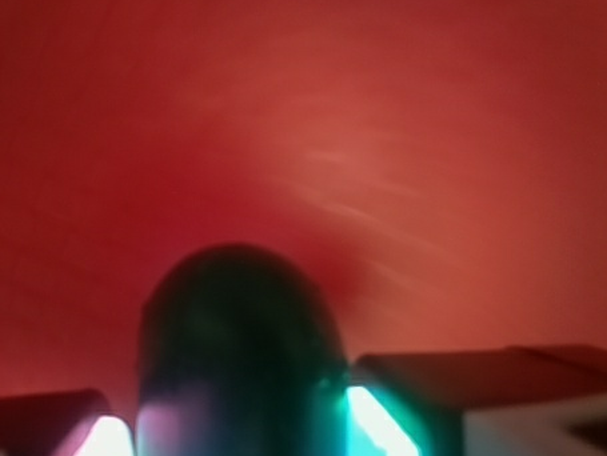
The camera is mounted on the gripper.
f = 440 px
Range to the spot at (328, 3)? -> Its depth is about 0.083 m.
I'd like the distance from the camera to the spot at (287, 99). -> Its depth is about 0.084 m.
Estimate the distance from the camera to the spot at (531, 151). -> It's 0.095 m away.
